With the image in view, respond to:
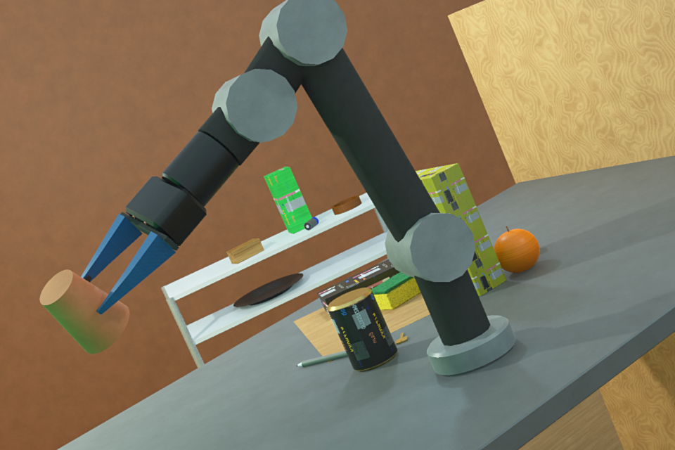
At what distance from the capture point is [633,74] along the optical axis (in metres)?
2.169

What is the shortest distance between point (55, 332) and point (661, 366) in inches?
118.26

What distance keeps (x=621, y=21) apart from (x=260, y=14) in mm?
2892

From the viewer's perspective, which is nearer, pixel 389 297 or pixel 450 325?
pixel 450 325

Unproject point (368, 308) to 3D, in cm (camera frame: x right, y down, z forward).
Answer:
(4.6, 12.5, 163.8)

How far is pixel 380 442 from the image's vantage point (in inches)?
53.13

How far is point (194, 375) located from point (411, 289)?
45.8cm

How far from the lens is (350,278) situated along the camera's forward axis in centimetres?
214.7

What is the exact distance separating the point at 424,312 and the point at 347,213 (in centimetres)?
144.3

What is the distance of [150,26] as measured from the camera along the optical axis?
4740 mm

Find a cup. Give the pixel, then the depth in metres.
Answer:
(81, 311), 1.323 metres

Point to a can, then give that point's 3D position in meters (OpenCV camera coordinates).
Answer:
[362, 330], at (0.037, 0.157, 1.636)

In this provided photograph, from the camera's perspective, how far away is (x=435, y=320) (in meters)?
1.486

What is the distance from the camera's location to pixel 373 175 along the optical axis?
143.1 cm

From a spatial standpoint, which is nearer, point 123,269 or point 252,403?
point 252,403

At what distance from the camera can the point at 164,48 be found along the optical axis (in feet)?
15.615

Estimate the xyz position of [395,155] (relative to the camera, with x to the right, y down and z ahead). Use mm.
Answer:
(76, -91, 1432)

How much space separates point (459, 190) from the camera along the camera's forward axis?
1.777m

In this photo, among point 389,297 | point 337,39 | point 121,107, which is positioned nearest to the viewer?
point 337,39
